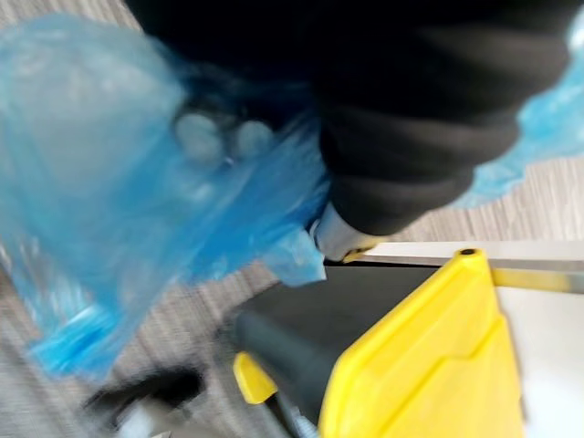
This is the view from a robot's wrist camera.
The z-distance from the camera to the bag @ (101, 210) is 3 inches.
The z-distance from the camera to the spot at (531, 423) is 19 inches.
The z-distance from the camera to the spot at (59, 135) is 3 inches.
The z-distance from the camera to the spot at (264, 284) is 26 inches.
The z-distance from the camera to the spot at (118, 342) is 4 inches.
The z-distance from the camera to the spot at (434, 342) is 12 inches.
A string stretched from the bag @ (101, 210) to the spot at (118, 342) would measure 2 inches.
